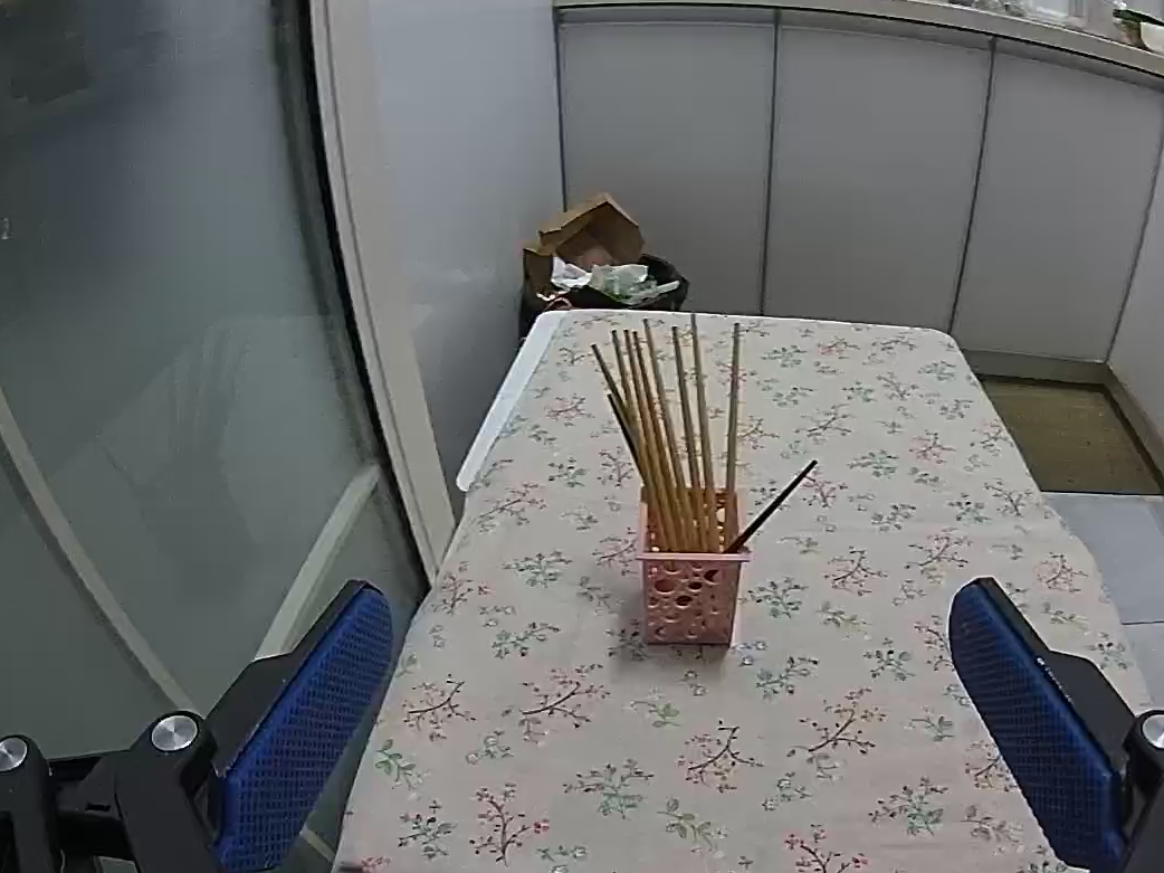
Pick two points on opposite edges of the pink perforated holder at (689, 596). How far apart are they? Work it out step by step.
Real span ≈ 7.1 cm
Opposite edges: (641, 576), (740, 584)
Span in pixels = √((740 - 641)² + (584 - 576)²) = 99 px
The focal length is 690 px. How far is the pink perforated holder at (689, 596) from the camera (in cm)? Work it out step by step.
Depth = focal length · real span / span in pixels = 690 · 7.1 / 99 = 49.5 cm
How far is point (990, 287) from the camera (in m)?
1.298
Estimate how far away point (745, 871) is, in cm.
35.1
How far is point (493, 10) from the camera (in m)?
0.858
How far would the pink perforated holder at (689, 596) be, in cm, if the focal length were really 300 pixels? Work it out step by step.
Depth = focal length · real span / span in pixels = 300 · 7.1 / 99 = 21.5 cm
